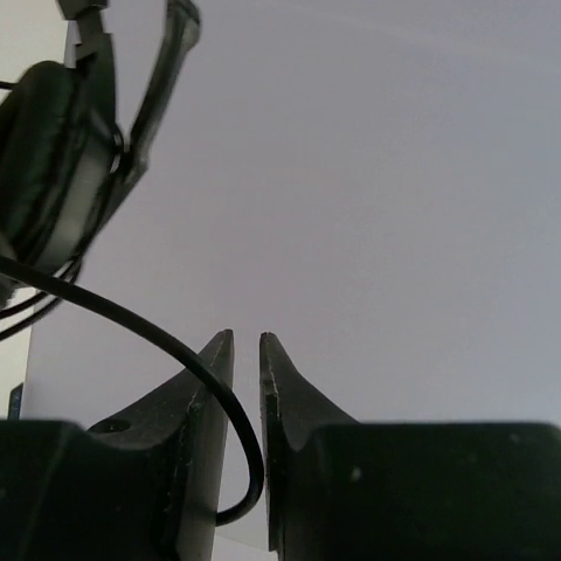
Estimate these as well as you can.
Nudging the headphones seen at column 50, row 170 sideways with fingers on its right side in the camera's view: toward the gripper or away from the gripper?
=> Away from the gripper.
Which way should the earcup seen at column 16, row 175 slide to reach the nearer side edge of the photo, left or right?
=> Left.
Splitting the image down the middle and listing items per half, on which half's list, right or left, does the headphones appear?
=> Left.
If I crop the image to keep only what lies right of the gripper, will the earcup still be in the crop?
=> No.
